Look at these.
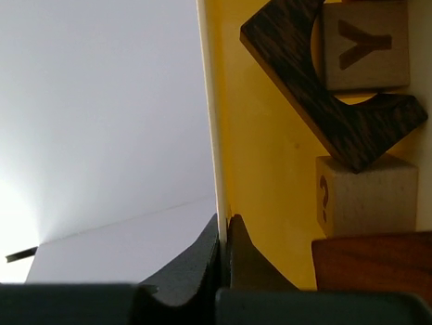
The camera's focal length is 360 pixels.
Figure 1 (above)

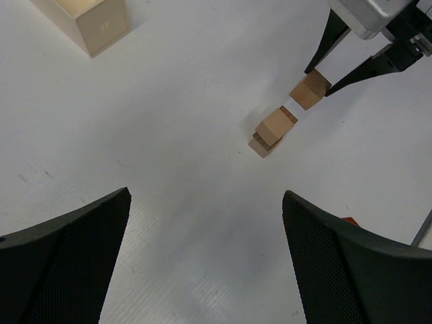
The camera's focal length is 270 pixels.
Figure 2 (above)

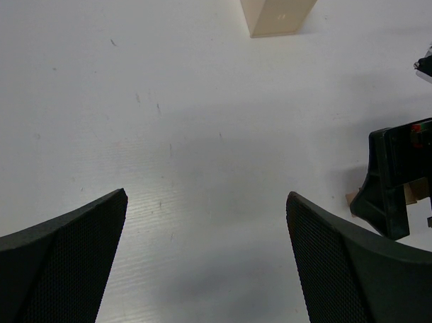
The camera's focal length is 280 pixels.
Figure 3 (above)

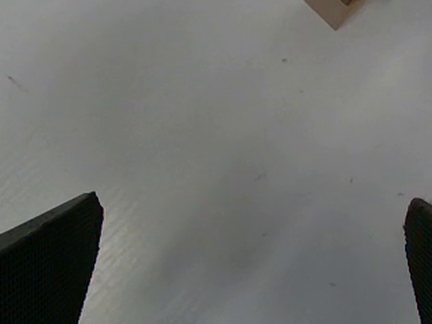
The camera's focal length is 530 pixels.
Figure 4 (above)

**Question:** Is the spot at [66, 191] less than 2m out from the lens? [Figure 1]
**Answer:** yep

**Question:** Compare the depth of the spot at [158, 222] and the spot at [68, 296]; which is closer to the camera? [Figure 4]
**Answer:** the spot at [68, 296]

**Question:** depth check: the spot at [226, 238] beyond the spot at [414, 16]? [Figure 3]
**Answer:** nope

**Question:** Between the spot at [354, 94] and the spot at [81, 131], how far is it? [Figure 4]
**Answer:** 0.170m

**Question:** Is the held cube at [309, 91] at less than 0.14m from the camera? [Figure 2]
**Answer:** nope

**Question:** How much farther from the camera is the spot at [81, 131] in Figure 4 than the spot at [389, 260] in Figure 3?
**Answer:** 0.257m

